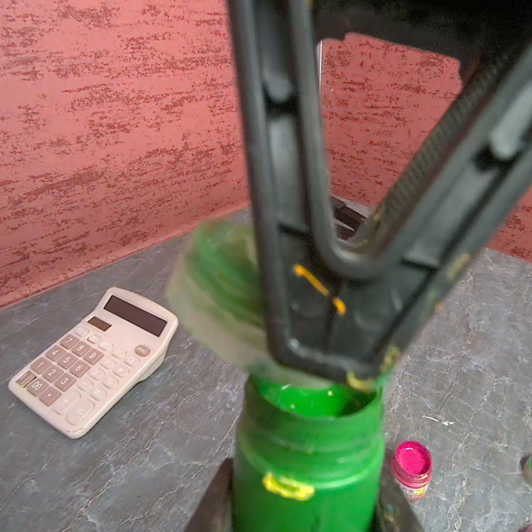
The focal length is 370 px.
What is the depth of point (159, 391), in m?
0.39
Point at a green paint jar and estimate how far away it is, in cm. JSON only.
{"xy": [310, 443], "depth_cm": 6.3}
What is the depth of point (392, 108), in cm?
75.1
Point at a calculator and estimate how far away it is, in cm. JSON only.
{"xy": [70, 384], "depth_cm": 37.4}
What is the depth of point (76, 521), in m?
0.29
